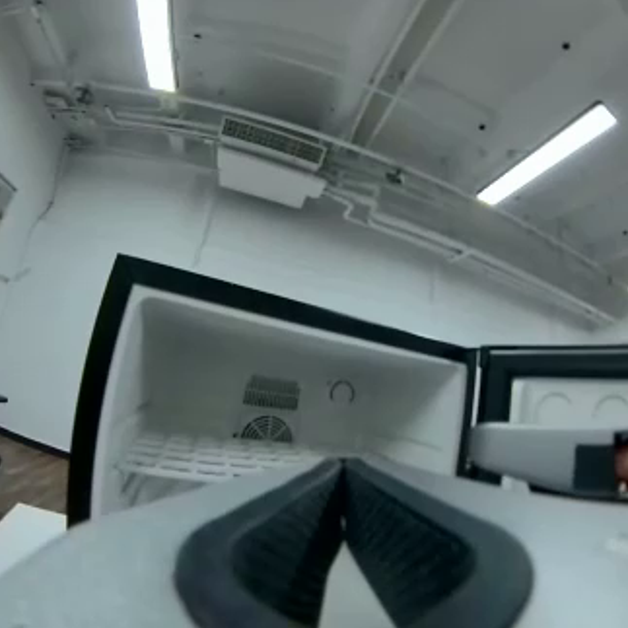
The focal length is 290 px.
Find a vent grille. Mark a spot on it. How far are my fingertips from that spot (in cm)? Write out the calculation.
Where the fingertips would meet: at (346, 451), depth ~ 11.0 cm
Vent grille: at (265, 391), depth ~ 44.8 cm
Ahead = object depth - fingertip depth = 44.8 - 11.0 = 33.8 cm
Right of the fingertips ~ -10.4 cm
Down from the fingertips ~ 6.4 cm
Distance = sqrt(ahead**2 + right**2 + down**2) = sqrt(33.8**2 + (-10.4)**2 + 6.4**2) = 35.9 cm
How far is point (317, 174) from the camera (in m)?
2.527
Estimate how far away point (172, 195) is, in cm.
266.2
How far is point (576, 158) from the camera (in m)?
2.222
